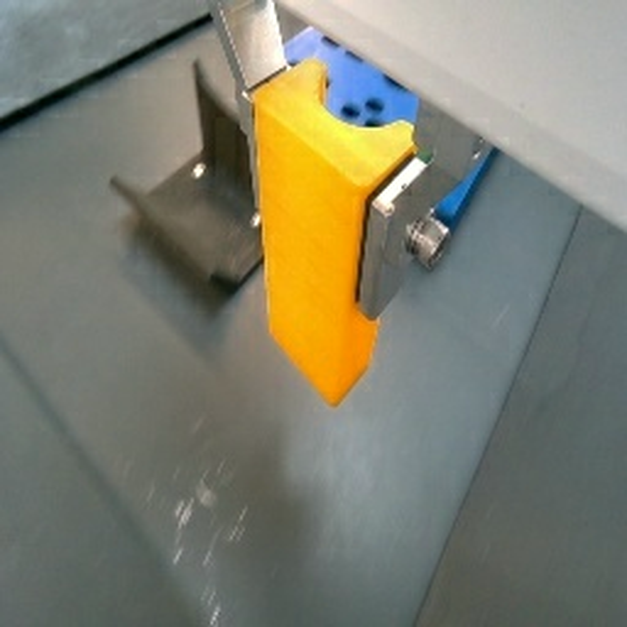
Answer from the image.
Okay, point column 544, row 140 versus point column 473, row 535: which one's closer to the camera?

point column 544, row 140

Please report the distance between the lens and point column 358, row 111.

366 millimeters

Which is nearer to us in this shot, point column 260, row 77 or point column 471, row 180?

point column 260, row 77

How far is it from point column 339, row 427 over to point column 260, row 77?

191 millimeters

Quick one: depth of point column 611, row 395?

232 millimeters

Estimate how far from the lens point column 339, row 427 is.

270 millimeters

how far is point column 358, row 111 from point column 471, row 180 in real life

116 millimeters

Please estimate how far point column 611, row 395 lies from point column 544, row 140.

229 millimeters

